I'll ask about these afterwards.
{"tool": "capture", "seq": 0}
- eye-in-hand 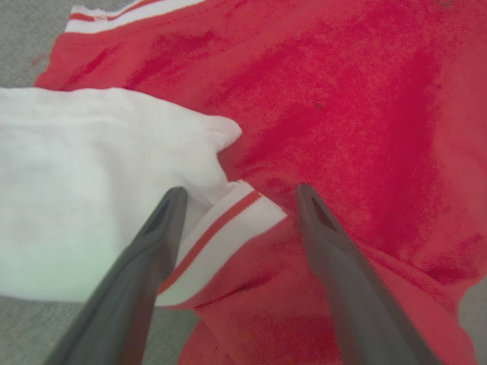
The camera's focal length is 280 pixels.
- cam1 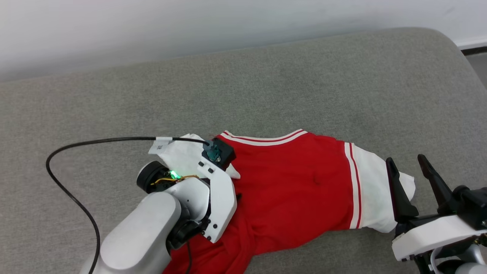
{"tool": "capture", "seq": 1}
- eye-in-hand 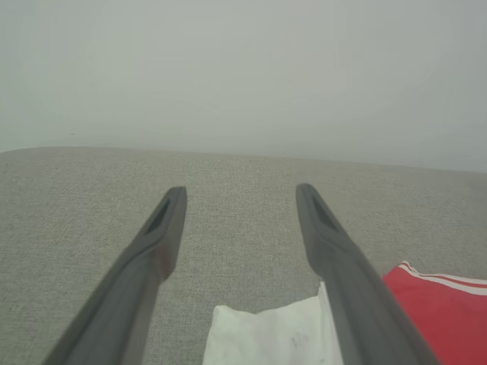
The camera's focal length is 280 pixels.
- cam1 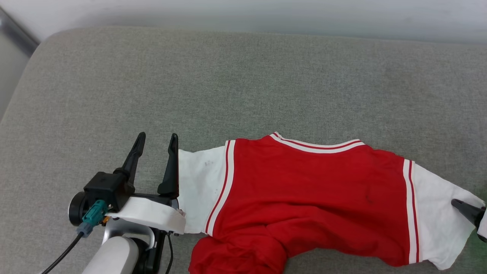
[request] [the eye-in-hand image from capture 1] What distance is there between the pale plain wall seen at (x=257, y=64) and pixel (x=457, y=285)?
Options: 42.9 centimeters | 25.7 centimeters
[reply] 42.9 centimeters
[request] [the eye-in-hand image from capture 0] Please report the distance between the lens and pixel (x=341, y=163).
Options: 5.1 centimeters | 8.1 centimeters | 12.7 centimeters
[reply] 12.7 centimeters
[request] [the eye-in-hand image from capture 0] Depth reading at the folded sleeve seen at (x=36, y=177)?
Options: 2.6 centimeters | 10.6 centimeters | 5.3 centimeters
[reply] 10.6 centimeters
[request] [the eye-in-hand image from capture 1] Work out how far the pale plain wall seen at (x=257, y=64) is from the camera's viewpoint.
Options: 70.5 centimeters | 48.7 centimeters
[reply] 48.7 centimeters
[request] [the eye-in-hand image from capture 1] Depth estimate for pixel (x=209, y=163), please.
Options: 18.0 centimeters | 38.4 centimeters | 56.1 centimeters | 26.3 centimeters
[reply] 38.4 centimeters
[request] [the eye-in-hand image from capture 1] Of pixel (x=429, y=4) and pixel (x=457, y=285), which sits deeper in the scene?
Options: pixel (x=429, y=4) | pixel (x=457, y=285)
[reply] pixel (x=429, y=4)
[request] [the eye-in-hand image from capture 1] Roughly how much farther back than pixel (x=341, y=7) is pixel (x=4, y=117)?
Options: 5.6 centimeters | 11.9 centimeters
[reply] 11.9 centimeters
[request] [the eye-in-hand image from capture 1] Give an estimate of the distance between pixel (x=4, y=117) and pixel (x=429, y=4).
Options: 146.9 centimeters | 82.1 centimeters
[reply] 82.1 centimeters
